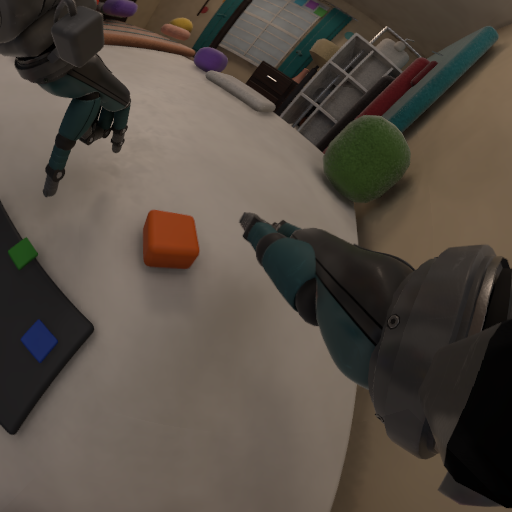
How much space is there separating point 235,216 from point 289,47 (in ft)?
13.87

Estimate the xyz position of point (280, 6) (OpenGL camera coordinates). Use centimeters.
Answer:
(42.7, 434.5, -216.8)

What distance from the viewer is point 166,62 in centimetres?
78.8

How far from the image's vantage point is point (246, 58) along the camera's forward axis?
290.8 centimetres

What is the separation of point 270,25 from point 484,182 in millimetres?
4405

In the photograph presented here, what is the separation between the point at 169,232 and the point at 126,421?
0.19m

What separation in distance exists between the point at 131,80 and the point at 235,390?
0.82 meters

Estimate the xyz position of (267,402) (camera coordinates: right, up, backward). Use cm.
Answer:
(1.3, -16.9, -22.3)

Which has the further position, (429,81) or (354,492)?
(429,81)

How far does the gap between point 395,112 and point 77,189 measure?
1.50 m

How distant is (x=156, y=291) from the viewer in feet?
0.74

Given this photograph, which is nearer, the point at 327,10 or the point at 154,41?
the point at 154,41

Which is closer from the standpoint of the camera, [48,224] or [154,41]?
[48,224]

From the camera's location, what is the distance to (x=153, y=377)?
0.572 feet

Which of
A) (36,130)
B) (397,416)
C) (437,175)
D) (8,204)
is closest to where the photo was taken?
(397,416)

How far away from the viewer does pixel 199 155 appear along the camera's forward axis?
0.43 m

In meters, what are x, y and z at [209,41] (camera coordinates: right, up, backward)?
(-0.873, 4.025, -2.812)

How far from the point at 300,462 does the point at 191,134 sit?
25.02 inches

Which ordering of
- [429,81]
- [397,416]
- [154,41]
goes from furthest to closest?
[154,41]
[429,81]
[397,416]

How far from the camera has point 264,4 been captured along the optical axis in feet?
7.21

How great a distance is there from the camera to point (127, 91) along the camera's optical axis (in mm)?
160

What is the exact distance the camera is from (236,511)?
0.393 ft

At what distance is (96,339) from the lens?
0.528ft
